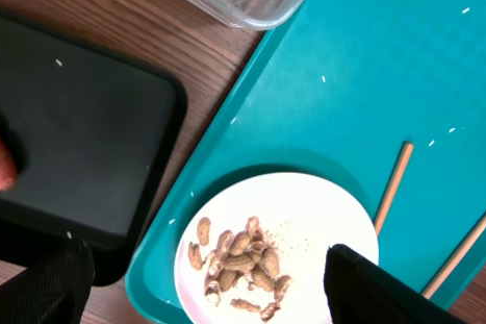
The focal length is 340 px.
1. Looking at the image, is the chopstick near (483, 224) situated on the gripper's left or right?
Right.
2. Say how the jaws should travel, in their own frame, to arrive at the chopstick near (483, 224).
Right: 10.6 in, down: 5.8 in, forward: 7.4 in.
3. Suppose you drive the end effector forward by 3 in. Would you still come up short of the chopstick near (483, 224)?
Yes.
